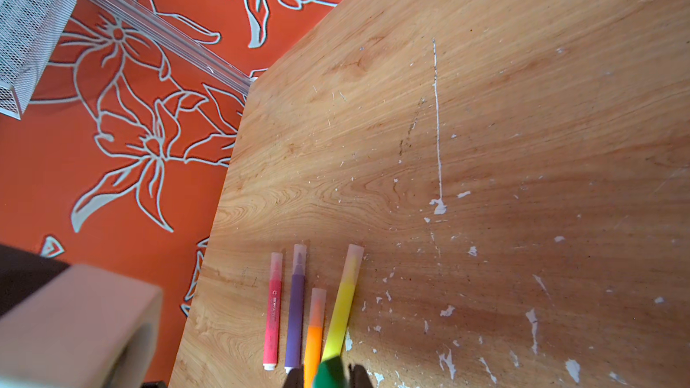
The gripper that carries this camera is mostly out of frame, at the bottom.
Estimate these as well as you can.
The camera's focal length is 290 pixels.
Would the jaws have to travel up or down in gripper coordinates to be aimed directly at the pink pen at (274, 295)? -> down
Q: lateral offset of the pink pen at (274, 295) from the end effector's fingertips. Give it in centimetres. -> left 7.2
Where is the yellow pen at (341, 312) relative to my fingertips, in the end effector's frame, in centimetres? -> right 1.1; down 11.3; forward 14.9
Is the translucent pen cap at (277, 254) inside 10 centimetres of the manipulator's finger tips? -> No
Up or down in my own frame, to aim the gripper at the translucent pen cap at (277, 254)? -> down
